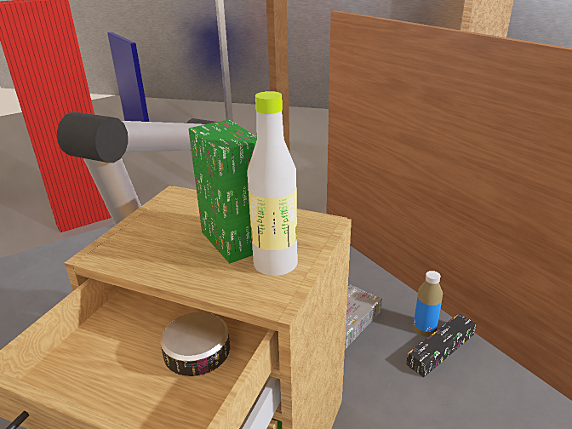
(1) Depth estimate for the bottle at x=428, y=305, please. Report lengths in mm. Just the number.
Solution: 1068
(2) Do you think the point at x=557, y=407 or the point at x=415, y=317 is closer to the camera?
Solution: point at x=557, y=407
(3) How much distance lies between the bottle at x=428, y=305 and the box at x=440, y=345, point to point? Report lengths in mm. Just the number.
Solution: 87
(4) What is the true 3D distance from the point at x=362, y=276 to the point at x=448, y=306? Report lengths in mm. Just the number.
Solution: 523
(5) What's the z-distance of the box at x=440, y=345 from the camera? Report lengths in mm. Just the number.
Solution: 1040
